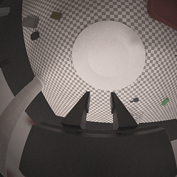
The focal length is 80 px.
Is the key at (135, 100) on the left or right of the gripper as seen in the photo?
Right.
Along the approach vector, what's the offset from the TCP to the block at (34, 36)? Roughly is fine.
Approx. 20 cm.
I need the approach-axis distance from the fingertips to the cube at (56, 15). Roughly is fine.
Approx. 19 cm.
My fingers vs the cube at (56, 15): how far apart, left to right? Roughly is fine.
Left: 15 cm.
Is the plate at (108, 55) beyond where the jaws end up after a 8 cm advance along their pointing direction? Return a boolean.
True
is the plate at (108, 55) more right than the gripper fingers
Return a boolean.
True
